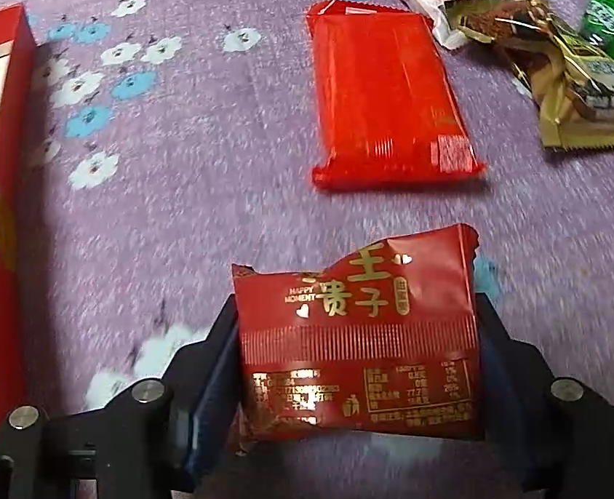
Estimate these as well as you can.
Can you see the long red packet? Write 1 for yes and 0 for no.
1

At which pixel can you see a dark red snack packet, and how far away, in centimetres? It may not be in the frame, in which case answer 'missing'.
[361, 344], 9.7 cm

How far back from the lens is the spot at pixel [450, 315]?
9.8 cm

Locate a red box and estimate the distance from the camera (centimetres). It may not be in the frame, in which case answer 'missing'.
[15, 118], 16.1 cm

